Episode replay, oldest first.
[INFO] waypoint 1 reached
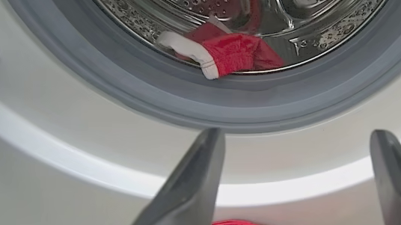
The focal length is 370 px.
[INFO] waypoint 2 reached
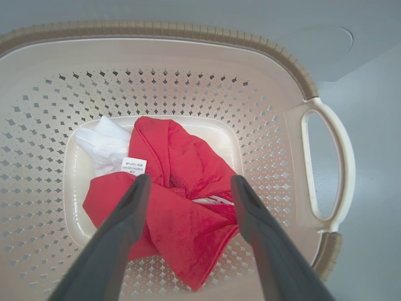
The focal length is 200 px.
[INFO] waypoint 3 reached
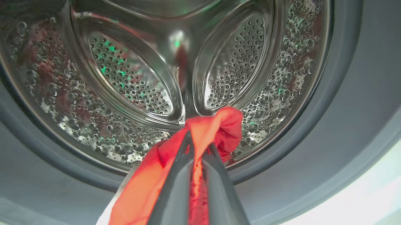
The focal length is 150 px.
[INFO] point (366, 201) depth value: 13.2 cm.
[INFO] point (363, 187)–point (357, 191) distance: 0.7 cm.
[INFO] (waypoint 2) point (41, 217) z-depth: 20.6 cm.
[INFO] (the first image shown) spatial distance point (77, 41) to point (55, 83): 4.5 cm.
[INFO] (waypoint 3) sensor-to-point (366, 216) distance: 13.4 cm.
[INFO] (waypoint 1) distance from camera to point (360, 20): 27.0 cm.
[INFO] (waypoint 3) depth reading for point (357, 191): 13.4 cm.
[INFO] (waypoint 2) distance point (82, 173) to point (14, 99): 11.3 cm.
